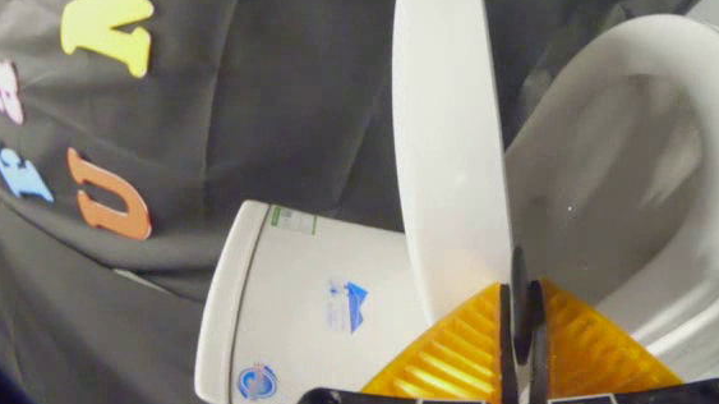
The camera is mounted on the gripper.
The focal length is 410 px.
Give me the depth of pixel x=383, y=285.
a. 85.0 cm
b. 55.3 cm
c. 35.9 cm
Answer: b
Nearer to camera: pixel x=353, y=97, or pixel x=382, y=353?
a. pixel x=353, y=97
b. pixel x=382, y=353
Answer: b
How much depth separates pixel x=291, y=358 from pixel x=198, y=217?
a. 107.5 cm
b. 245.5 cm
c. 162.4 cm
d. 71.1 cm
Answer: d
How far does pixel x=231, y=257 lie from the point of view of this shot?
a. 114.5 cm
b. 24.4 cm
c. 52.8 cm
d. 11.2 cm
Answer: c
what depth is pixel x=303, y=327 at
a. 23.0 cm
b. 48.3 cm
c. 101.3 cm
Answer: b
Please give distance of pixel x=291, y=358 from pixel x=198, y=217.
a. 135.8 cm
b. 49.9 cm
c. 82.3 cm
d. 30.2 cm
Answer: c
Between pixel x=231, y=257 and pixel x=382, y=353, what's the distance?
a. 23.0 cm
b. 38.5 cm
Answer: a
